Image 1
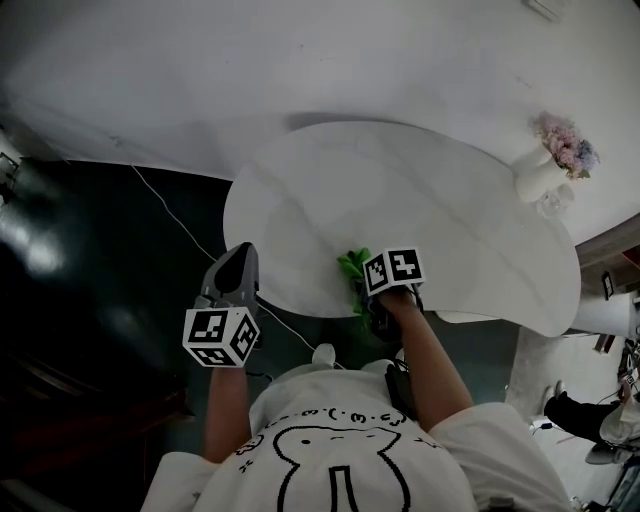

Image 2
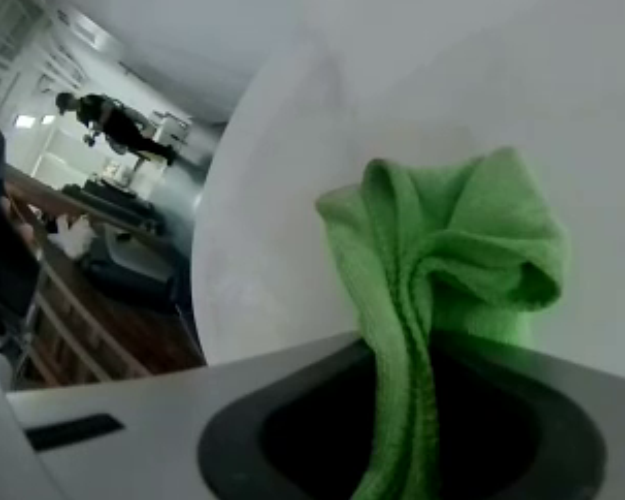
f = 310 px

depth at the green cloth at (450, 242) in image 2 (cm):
9
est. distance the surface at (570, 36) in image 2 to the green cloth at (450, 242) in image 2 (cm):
12
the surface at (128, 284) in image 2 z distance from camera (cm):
189
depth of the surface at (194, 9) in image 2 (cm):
100
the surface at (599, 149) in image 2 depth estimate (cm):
8
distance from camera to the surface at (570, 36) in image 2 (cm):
9
